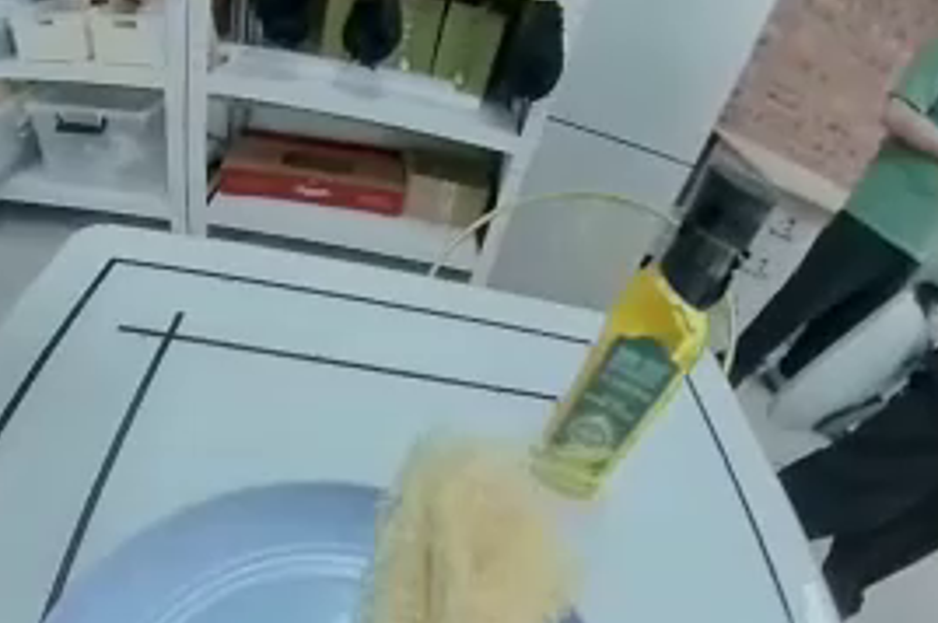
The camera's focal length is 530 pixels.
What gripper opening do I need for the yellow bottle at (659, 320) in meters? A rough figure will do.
0.05 metres

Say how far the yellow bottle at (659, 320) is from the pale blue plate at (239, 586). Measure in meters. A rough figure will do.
0.23 metres

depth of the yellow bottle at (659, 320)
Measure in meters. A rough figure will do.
0.24 metres

